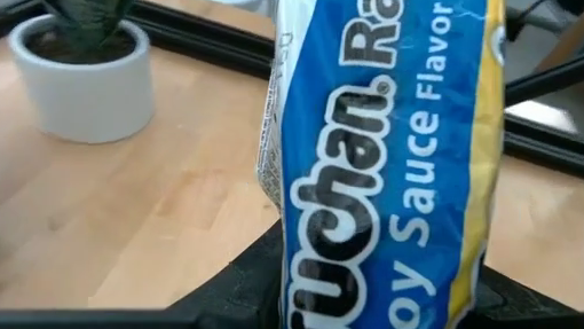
**How much more remote from the camera is the spot at pixel (39, 162) than the packet at (387, 163)?**
24.9 centimetres

**Which one is farther, camera-wise: the spot at pixel (575, 303) or the spot at pixel (431, 8)?**
the spot at pixel (575, 303)

**Estimate the distance between the camera and the spot at pixel (510, 124).**
46.7 centimetres

**How far does the camera sit from the spot at pixel (324, 87)?**
6.2 centimetres

**Estimate the true distance between the spot at pixel (543, 170) and the packet at (387, 163).**
47.6 centimetres

**Which is at a greater distance from the camera, the spot at pixel (218, 283) or the spot at pixel (543, 170)?**
the spot at pixel (543, 170)

**need distance the spot at pixel (510, 124) to the spot at pixel (575, 303)**
24.6 centimetres

